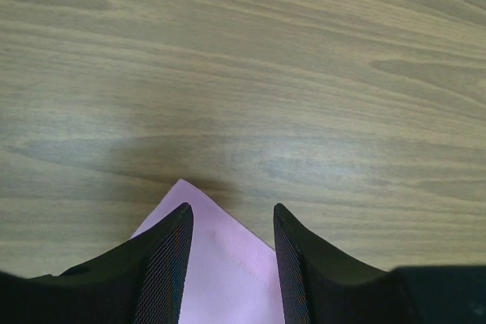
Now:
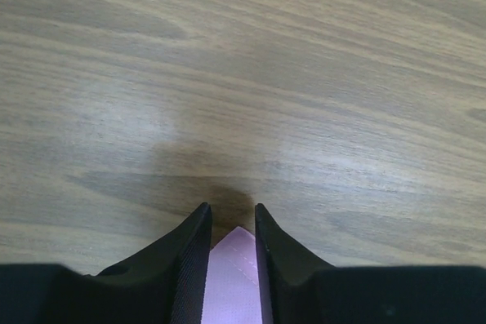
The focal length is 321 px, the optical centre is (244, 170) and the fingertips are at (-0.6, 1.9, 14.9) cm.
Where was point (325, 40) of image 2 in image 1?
[240, 6]
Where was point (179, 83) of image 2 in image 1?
[110, 52]
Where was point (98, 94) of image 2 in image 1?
[31, 65]
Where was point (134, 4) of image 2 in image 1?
out of view
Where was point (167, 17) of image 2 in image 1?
out of view
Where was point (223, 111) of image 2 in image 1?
[155, 76]
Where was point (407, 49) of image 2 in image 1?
[313, 11]
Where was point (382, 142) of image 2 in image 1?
[302, 94]
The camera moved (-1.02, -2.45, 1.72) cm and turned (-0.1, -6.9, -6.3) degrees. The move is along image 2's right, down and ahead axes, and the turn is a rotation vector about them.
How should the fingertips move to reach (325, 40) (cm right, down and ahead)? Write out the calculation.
Same point in image 1: (240, 6)
Lens distortion: small
With the camera's turn undone = (240, 6) rotated by (0.1, 6.9, 6.3) degrees = (297, 6)
Disparity in y = 6 - 40 = -34 px
Pixels from centre = 6 - 170 = -164 px
Depth = (focal length * move down - pixels from centre * move ahead) / disparity = (321 * (-2.45) - (-164) * 1.72) / (-34) = (-786.45 - (-282.08)) / (-34) = -504.37 / (-34) = 14.8 cm
Right of the camera = (x - centre x) * depth / focal length = (325 - 244) * 14.8 / 321 = 3.7 cm
Down from the camera = (y - centre y) * depth / focal length = (40 - 170) * 14.8 / 321 = -6.0 cm
From the fingertips = (right, down, depth) - fingertips = (3.7, -6.0, 14.8) - (-0.6, 1.9, 14.9) = (4.3, -7.9, -0.1) cm
Between the fingers? no
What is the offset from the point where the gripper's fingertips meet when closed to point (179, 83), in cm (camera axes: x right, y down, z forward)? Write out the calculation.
Same point in image 1: (110, 52)
Lens distortion: small
With the camera's turn undone = (110, 52) rotated by (0.1, 6.9, 6.3) degrees = (166, 45)
Disparity in y = 45 - 83 = -38 px
Pixels from centre = 45 - 170 = -125 px
Depth = (focal length * move down - pixels from centre * move ahead) / disparity = (321 * (-2.45) - (-125) * 1.72) / (-38) = (-786.45 - (-215)) / (-38) = -571.45 / (-38) = 15.0 cm
Right of the camera = (x - centre x) * depth / focal length = (179 - 244) * 15.0 / 321 = -3.0 cm
Down from the camera = (y - centre y) * depth / focal length = (83 - 170) * 15.0 / 321 = -4.1 cm
From the fingertips = (right, down, depth) - fingertips = (-3.0, -4.1, 15.0) - (-0.6, 1.9, 14.9) = (-2.4, -6.0, 0.1) cm
Between the fingers? no
